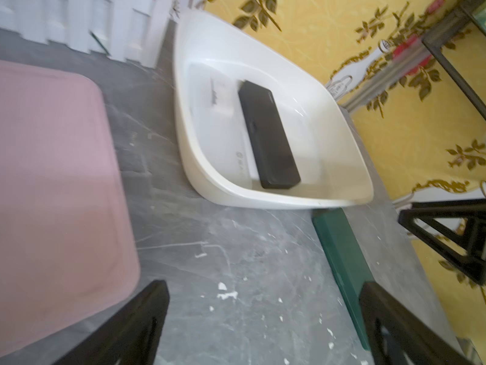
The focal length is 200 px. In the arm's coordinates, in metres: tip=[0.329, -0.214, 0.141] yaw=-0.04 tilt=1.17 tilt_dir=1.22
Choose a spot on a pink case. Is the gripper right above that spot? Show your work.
Pink case: at (53, 262)
Spot straight below the gripper: (173, 309)
Error right in the picture ≈ -0.092 m
Error up in the picture ≈ 0.020 m
Picture right, in the arm's axes = (cos(yaw), sin(yaw)) = (cos(-0.04), sin(-0.04)) = (0.999, -0.040)
Picture up, in the arm's axes = (-sin(yaw), cos(yaw)) = (0.040, 0.999)
Move = error right · picture right + error up · picture up = -0.092 · (0.999, -0.040) + 0.020 · (0.040, 0.999) = (-0.091, 0.024) m
New position = tip + move = (0.329, -0.214) + (-0.091, 0.024) = (0.238, -0.190) m
Length of the move = √((-0.091)² + 0.024²) = 0.094 m
Lined up (within 0.02 m)? 0.094 ≥ 0.02, so no
